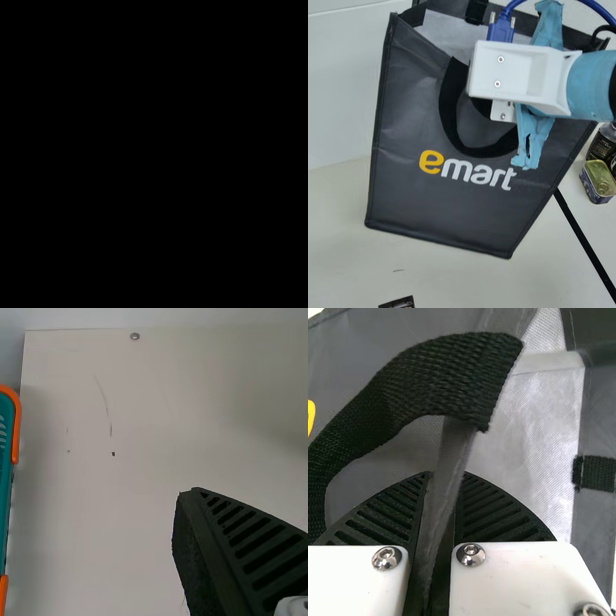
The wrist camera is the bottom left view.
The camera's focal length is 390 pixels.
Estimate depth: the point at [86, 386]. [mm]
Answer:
The camera is 535 millimeters from the point at [86, 386].
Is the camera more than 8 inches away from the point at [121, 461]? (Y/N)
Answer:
Y
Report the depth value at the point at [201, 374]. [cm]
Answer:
The camera is 56.9 centimeters from the point at [201, 374].
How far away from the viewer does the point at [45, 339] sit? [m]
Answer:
0.565 meters.
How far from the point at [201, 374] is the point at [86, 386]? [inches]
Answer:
roughly 6.4 inches
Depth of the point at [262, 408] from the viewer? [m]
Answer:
Looks like 0.554 meters.
